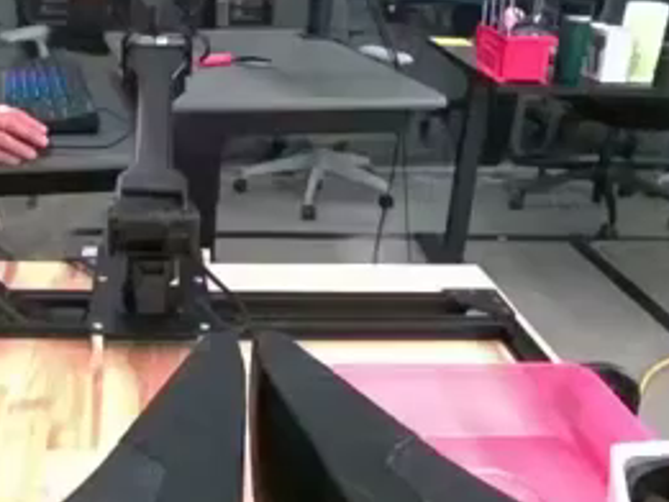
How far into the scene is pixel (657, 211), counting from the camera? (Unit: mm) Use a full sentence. From the viewpoint of this photo, pixel (657, 211) is 3985 mm away.
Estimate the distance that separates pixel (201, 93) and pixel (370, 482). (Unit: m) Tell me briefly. Straight-line distance, pixel (201, 93) to pixel (370, 482): 1.228 m.
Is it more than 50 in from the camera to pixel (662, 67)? Yep.
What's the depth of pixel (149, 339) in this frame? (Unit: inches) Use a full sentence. The camera sees pixel (149, 339) at a depth of 32.5 in.
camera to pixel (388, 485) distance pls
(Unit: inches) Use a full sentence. The estimated depth of pixel (388, 485) from the camera is 2.7 in.
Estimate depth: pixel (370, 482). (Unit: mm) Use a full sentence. The z-distance from the camera to pixel (370, 482) is 68 mm.
